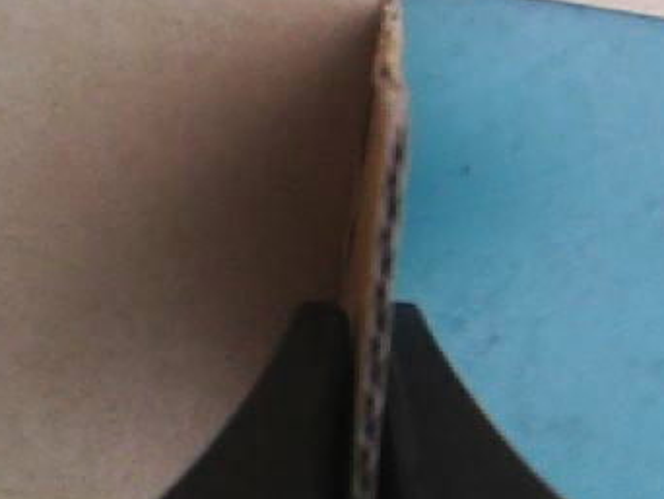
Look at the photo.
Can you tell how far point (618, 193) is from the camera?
roughly 17.0 cm
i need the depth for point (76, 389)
roughly 17.2 cm
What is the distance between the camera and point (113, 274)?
roughly 16.7 cm
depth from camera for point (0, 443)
roughly 17.4 cm
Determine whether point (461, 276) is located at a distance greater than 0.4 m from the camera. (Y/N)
N
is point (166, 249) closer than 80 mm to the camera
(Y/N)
N
